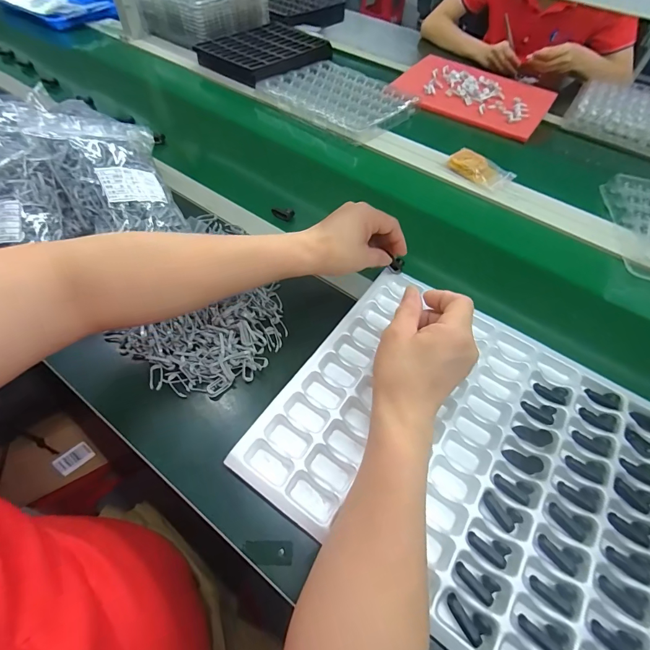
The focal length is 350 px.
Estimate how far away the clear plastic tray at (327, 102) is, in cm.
79.5
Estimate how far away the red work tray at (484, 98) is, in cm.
85.1
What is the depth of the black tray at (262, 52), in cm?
87.9
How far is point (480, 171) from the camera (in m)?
0.645
